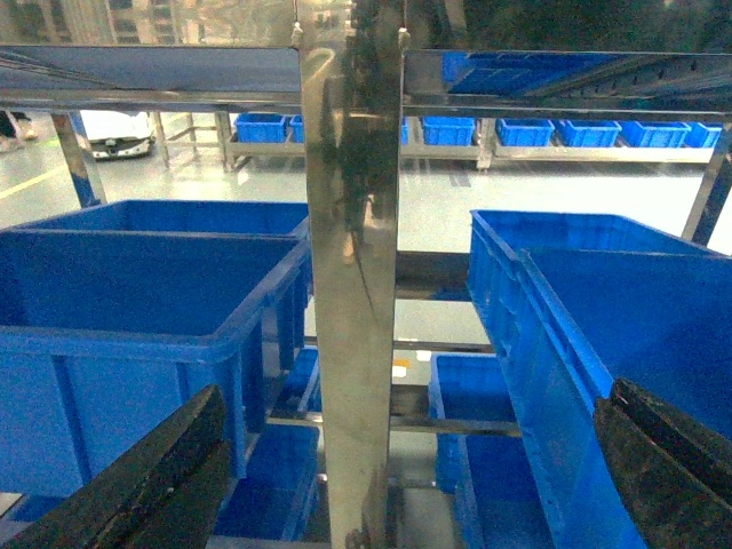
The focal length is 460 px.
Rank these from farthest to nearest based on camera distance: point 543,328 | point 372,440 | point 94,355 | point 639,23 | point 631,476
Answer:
point 543,328, point 94,355, point 372,440, point 639,23, point 631,476

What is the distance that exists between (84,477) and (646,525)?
449 mm

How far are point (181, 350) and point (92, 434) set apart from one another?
0.132m

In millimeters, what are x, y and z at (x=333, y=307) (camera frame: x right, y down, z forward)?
(-19, 9, 212)

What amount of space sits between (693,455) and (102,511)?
0.298ft

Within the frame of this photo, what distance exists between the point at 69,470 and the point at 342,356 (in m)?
0.326

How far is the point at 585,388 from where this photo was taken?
1.120ft

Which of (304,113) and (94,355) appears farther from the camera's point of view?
(94,355)

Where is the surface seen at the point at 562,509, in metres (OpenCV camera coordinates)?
(0.157, 0.187, 0.387)

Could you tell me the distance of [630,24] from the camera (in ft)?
0.500

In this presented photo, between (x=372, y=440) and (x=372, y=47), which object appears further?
(x=372, y=440)

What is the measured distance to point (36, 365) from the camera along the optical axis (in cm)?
35.7

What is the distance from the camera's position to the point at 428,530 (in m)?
1.030

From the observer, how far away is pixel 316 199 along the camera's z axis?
0.613 ft

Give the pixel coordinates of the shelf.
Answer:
(355, 285)

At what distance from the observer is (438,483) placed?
0.984 meters

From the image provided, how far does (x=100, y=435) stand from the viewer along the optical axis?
1.257 ft

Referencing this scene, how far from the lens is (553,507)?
0.402 meters
